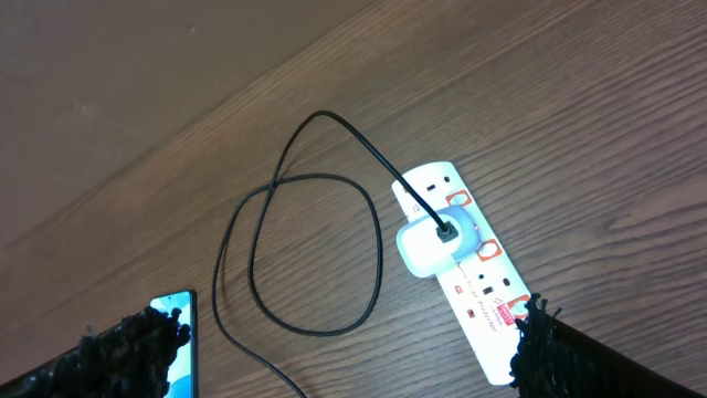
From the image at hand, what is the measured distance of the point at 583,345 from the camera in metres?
0.072

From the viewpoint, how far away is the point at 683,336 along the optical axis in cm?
27.5

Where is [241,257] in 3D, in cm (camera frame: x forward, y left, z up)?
(45.5, 13.9, -7.6)

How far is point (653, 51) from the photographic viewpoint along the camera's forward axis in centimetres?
33.6

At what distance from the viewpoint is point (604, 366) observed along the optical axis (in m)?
0.065

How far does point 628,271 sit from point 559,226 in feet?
0.204

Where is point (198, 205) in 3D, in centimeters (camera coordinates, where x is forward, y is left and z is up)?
(50.9, 21.7, -1.1)

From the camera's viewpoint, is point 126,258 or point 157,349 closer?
point 157,349

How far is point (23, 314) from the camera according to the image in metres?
0.595

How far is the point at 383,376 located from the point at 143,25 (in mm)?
466

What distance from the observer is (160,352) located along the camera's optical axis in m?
0.087

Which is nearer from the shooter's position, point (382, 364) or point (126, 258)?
point (382, 364)

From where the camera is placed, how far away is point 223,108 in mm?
541

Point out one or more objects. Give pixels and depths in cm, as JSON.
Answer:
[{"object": "socket", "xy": [486, 299], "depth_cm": 31.0}]

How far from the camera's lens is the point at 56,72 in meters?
0.422

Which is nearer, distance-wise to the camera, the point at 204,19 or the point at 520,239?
the point at 520,239

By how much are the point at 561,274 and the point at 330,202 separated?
0.246 metres

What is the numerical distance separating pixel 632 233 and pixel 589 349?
1.000 ft
